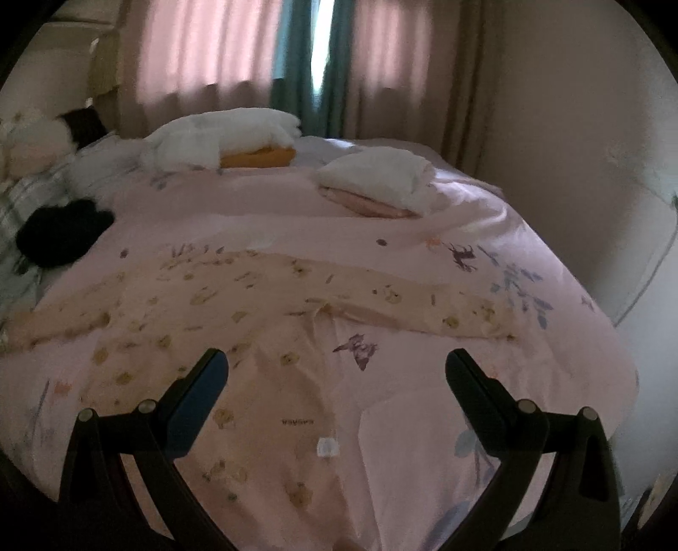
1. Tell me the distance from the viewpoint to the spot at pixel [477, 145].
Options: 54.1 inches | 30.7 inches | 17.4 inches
54.1 inches
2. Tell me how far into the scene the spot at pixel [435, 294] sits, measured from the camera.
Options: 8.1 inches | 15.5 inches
15.5 inches
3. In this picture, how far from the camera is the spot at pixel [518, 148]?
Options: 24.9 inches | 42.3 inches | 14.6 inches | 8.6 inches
42.3 inches
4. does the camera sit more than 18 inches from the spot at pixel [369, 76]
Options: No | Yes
Yes
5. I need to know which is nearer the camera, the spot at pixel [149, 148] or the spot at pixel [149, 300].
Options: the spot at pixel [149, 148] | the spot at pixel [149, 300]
the spot at pixel [149, 300]
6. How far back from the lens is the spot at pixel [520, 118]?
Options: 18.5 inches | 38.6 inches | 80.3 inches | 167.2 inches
38.6 inches
